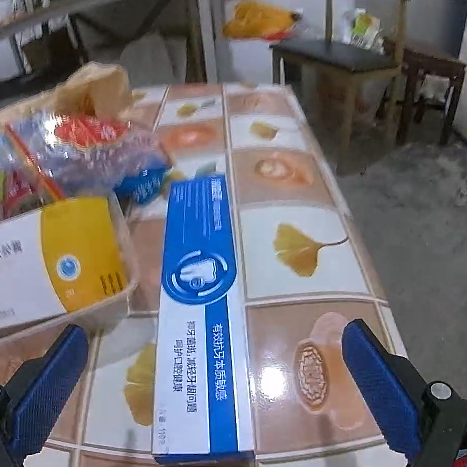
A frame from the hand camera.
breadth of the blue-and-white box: 4 centimeters
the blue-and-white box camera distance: 12 centimeters
